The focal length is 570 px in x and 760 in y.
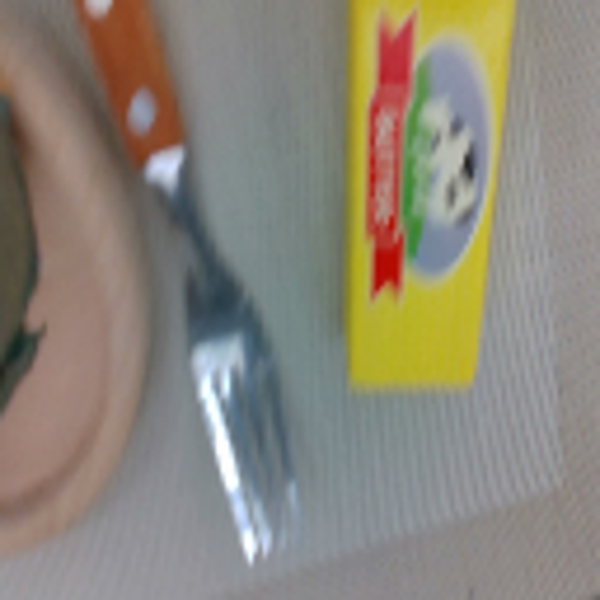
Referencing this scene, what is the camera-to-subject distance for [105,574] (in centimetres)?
23.4

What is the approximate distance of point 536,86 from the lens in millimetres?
177

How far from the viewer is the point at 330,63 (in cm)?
17.5

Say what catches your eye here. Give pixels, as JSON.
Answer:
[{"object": "butter", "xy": [433, 189]}, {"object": "fork", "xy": [232, 386]}]
